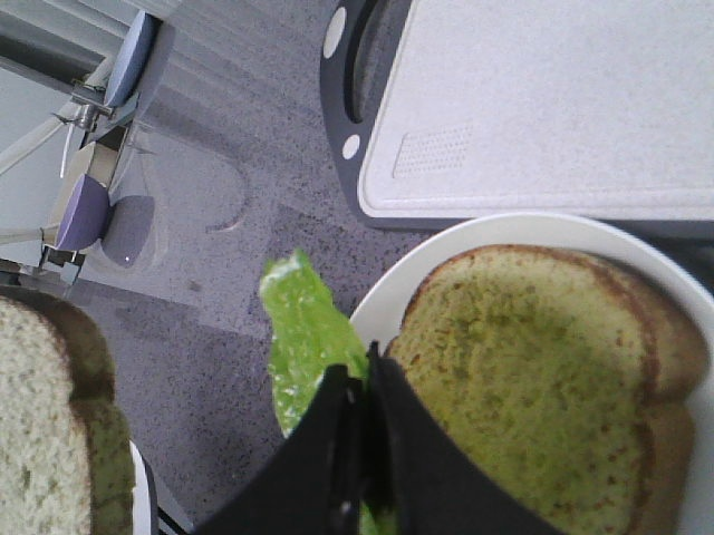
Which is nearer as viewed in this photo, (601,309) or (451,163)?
(601,309)

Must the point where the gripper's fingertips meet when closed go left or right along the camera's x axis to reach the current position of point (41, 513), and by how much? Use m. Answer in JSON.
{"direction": "left", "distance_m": 0.106}

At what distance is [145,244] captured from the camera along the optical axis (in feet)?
2.20

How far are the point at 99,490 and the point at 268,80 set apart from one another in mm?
398

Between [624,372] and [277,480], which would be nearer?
[277,480]

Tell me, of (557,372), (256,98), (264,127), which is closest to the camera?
(557,372)

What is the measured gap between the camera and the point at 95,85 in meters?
1.30

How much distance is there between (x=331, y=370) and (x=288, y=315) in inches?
1.24

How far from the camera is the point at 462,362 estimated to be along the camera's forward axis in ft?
0.58

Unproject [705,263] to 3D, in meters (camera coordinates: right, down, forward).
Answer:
(0.100, 0.003, 0.157)

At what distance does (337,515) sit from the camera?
0.07 meters

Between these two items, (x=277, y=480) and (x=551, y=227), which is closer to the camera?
(x=277, y=480)

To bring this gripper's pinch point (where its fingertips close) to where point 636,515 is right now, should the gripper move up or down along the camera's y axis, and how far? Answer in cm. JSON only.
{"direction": "down", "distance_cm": 2.8}

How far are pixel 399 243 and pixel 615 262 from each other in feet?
0.42

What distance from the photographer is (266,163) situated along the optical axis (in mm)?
444

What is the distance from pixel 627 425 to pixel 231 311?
0.32 meters

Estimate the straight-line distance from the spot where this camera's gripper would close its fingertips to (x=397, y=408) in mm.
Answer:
26

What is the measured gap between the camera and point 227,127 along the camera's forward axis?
1.815ft

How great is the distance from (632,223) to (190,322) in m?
0.38

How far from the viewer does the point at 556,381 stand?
0.15 metres

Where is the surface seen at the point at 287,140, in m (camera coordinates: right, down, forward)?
(-0.051, -0.088, 0.424)

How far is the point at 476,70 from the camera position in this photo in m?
0.26

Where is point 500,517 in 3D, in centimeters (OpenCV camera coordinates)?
(1.7, 3.0, 6.3)

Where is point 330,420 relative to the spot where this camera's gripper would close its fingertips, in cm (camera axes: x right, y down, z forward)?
(-0.7, -0.5, -2.9)

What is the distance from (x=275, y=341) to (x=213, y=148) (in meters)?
0.47

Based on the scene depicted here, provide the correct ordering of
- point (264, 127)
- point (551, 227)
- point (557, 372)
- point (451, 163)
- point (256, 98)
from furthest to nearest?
point (256, 98), point (264, 127), point (451, 163), point (551, 227), point (557, 372)

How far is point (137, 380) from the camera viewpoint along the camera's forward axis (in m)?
0.53
